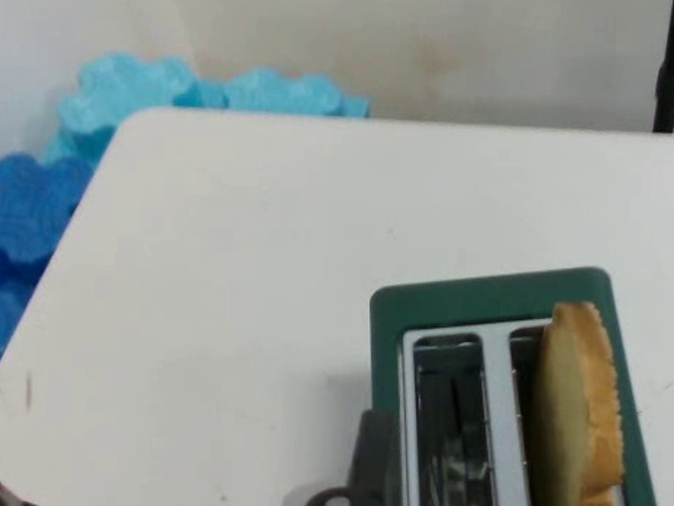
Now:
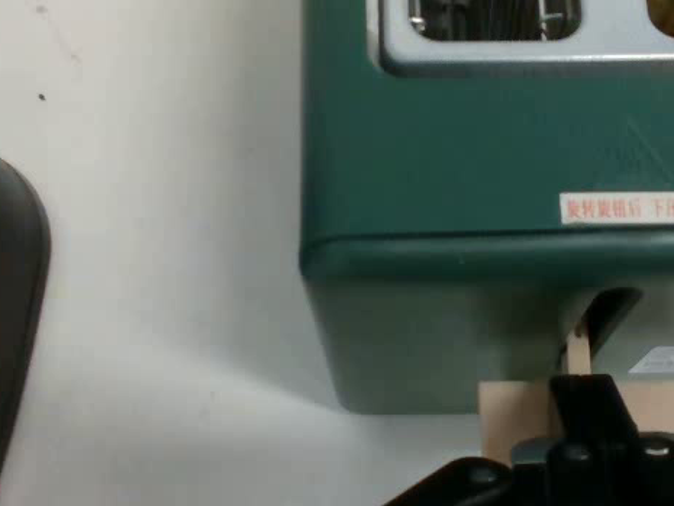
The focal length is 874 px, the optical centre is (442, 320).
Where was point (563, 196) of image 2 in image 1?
out of view
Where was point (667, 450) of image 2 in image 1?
out of view
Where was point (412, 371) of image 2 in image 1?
out of view
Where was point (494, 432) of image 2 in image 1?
out of view
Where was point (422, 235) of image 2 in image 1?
out of view
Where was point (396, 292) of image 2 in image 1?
out of view
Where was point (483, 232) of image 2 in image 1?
out of view
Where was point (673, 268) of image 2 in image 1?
out of view
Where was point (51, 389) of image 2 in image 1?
out of view
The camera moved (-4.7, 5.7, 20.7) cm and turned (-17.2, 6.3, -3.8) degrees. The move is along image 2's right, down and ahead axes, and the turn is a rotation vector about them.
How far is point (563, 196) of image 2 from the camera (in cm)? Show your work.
Same point in image 1: out of view, so can't triangulate
Estimated depth ≈ 16.3 cm
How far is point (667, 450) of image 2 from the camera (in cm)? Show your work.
Same point in image 1: out of view, so can't triangulate
Estimated depth ≈ 14.4 cm
